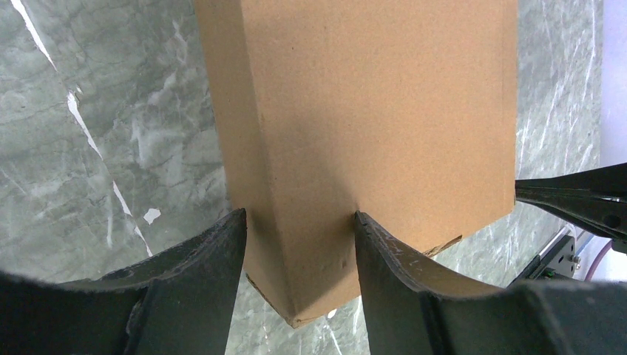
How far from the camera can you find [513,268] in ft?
1.239

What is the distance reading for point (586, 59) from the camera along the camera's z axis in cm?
41.3

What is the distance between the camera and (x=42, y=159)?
0.131 metres

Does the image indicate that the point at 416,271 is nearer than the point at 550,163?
Yes

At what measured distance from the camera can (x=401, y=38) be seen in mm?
144

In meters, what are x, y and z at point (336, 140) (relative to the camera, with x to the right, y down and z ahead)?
(0.010, -0.016, 0.134)

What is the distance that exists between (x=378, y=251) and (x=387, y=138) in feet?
0.226

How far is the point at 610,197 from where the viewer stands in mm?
197

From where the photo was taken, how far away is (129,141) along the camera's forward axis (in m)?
0.147

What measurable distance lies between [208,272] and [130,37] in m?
0.115

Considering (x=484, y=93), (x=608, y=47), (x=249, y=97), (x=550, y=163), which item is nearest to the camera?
(x=249, y=97)

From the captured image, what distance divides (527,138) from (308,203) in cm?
33.4

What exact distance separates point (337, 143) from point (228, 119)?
52 mm

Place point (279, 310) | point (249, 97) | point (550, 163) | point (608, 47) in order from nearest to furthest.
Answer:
point (249, 97)
point (279, 310)
point (550, 163)
point (608, 47)

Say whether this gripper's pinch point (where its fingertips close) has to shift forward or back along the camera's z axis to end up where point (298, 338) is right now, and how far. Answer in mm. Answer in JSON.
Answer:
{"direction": "forward", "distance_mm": 67}

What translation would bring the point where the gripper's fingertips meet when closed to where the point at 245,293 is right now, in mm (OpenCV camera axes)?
(-34, 51, 41)

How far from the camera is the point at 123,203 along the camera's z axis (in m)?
0.149

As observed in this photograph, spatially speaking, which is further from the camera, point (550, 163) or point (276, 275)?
point (550, 163)

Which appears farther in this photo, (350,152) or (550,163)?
(550,163)

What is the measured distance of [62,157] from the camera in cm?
13.5

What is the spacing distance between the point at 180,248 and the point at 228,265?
25mm

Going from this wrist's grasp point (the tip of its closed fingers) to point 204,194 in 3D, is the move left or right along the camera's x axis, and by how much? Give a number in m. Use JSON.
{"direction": "left", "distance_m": 0.051}

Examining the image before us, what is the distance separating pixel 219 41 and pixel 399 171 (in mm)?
101

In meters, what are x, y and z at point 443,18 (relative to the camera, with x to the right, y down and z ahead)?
(0.065, -0.080, 0.157)

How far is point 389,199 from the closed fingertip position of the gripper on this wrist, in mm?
44

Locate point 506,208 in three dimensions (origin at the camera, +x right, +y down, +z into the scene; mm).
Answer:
(132, 20, 216)

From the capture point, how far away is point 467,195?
18.9cm
